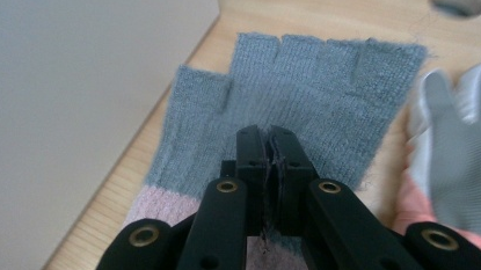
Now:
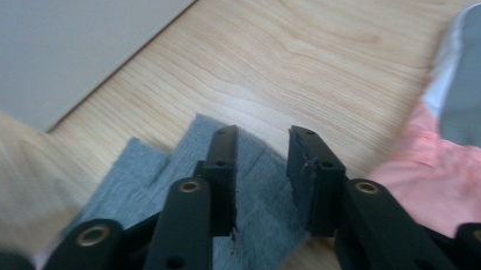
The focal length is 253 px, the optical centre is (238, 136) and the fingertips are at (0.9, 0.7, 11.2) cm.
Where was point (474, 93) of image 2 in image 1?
[452, 166]
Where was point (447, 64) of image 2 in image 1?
[424, 135]
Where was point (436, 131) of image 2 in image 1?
[431, 214]
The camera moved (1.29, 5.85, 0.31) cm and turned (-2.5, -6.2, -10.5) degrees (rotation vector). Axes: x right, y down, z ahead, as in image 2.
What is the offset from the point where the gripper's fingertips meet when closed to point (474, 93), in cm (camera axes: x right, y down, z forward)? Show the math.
Match in image 1: (452, 166)
Lens distortion: small
With the camera's turn undone = (452, 166) rotated by (2.5, 6.2, 10.5) degrees = (492, 202)
Parallax in y = 202 − 93 = 109 px
Pixels from centre = 202 − 136 = 66 px
Depth = (focal length × move down − pixels from centre × move ahead) ÷ parallax = (253 × 5.85 − 66 × 0.31) ÷ 109 = (1480.05 − 20.46) ÷ 109 = 1459.59 ÷ 109 = 13.4 cm
Right of the camera = (x − centre x) × depth ÷ focal length = (474 − 238) × 13.4 ÷ 253 = 12.5 cm
Down from the camera = (y − centre y) × depth ÷ focal length = (93 − 136) × 13.4 ÷ 253 = -2.3 cm
Offset = (right, down, depth) − fingertips = (12.5, -2.3, 13.4) − (0.9, 0.7, 11.2) = (11.6, -3.0, 2.2) cm
Between the fingers? no
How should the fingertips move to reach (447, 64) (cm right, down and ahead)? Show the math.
Match in image 1: (424, 135)
Lens distortion: small
With the camera's turn undone = (424, 135) rotated by (2.5, 6.2, 10.5) degrees = (467, 163)
Parallax in y = 163 − 64 = 99 px
Pixels from centre = 163 − 136 = 27 px
Depth = (focal length × move down − pixels from centre × move ahead) ÷ parallax = (253 × 5.85 − 27 × 0.31) ÷ 99 = (1480.05 − 8.37) ÷ 99 = 1471.68 ÷ 99 = 14.9 cm
Right of the camera ≈ 12.5 cm
Down from the camera ≈ -4.3 cm
Offset = (right, down, depth) − fingertips = (12.5, -4.3, 14.9) − (0.9, 0.7, 11.2) = (11.6, -5.0, 3.7) cm
Between the fingers? no
